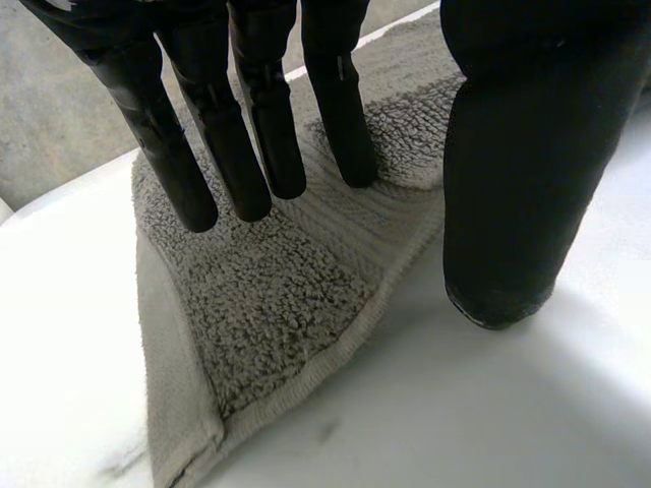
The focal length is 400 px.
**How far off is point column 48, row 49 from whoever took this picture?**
I'd say 508 millimeters.

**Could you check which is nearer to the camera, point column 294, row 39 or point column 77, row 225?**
Looks like point column 77, row 225.

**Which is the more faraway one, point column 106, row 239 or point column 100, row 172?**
That's point column 100, row 172.

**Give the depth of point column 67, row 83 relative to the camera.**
Its depth is about 530 millimeters.

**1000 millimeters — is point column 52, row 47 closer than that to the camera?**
Yes

